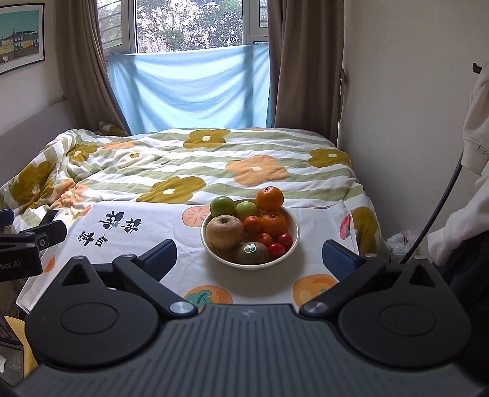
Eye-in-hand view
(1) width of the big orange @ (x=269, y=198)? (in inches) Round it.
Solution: It's about 2 in across.
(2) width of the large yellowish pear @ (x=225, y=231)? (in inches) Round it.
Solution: It's about 3 in across.
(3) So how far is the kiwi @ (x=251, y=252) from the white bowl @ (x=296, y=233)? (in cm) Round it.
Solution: That's roughly 11 cm.
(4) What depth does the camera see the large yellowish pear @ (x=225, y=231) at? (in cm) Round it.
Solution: 40 cm from the camera.
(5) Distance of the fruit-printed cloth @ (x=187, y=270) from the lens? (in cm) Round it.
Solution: Around 40 cm.
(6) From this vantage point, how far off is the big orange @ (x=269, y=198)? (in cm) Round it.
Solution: Maybe 47 cm.
